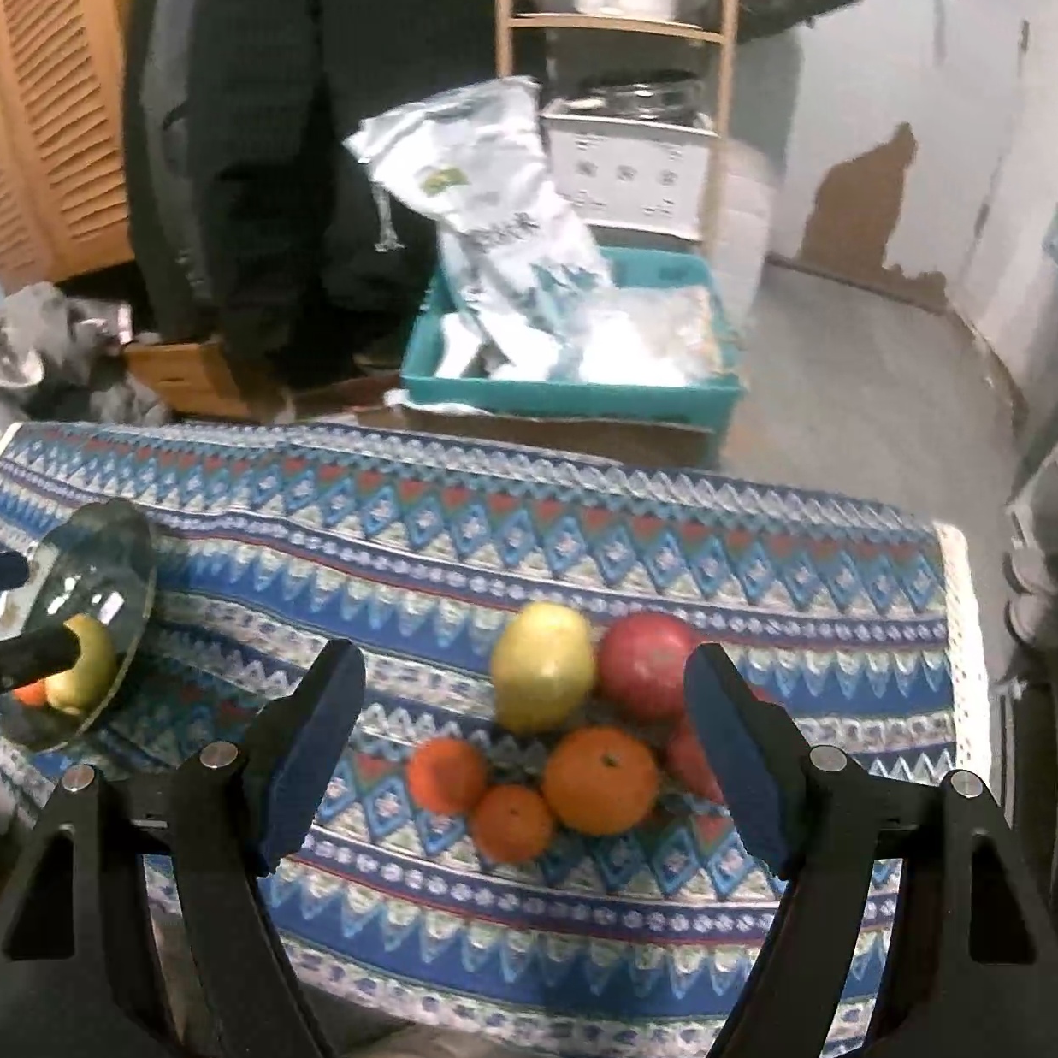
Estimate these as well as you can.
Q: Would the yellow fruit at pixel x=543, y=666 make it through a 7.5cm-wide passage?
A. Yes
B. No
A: A.
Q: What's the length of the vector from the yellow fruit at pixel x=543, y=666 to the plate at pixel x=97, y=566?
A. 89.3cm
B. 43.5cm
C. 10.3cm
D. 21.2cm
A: B.
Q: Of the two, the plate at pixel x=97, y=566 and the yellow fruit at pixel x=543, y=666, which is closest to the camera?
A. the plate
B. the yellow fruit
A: B.
